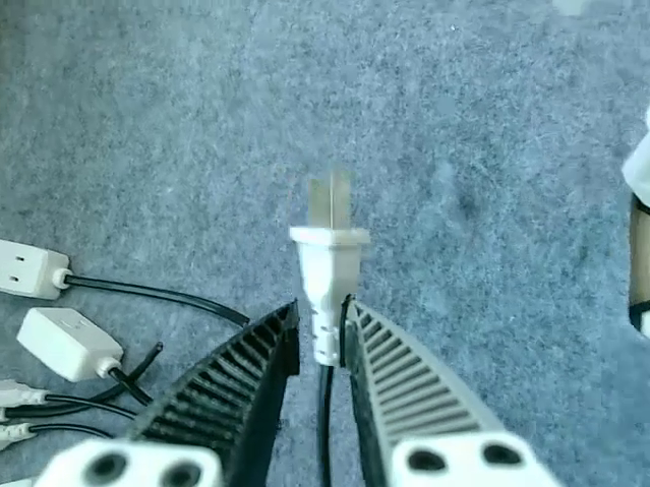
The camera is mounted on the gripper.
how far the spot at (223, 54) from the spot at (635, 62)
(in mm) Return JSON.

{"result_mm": 213}

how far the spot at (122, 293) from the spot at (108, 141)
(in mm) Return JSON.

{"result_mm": 101}

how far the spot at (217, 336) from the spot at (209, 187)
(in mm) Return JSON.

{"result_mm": 84}

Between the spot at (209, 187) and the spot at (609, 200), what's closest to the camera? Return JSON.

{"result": "spot at (609, 200)"}

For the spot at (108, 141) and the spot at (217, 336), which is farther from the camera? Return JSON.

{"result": "spot at (108, 141)"}

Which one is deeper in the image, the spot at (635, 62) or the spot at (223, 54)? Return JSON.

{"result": "spot at (223, 54)"}

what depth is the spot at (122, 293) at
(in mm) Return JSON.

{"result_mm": 269}

